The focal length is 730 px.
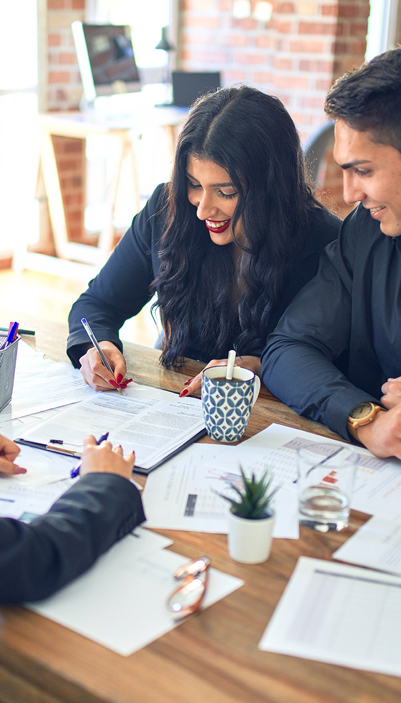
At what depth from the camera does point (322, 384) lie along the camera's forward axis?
1315 mm

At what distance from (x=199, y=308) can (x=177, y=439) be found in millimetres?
611

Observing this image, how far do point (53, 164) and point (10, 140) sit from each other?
352 mm

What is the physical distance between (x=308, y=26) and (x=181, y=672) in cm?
462

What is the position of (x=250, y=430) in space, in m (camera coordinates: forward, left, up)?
(1.25, -0.09, -0.13)

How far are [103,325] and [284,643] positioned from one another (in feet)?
3.52

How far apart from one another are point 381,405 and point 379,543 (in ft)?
1.42

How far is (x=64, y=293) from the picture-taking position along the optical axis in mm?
4196

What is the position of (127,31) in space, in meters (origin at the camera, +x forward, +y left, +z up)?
(4.50, 0.45, 1.97)

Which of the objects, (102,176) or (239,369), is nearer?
(239,369)

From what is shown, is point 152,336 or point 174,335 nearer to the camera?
point 174,335

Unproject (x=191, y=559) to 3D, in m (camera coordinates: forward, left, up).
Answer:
(0.87, 0.01, -0.25)

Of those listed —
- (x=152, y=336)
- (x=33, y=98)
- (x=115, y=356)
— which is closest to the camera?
(x=115, y=356)

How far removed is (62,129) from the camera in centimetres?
425

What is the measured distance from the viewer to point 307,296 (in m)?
1.53

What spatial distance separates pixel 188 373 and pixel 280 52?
387cm

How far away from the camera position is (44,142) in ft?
14.3

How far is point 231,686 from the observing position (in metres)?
0.68

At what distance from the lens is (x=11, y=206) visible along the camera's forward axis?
462 cm

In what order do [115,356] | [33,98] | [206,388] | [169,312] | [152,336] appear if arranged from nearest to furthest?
[206,388] < [115,356] < [169,312] < [152,336] < [33,98]

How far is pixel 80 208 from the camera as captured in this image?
4.88 meters

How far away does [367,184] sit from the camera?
1.37 metres

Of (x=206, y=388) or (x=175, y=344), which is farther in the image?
(x=175, y=344)
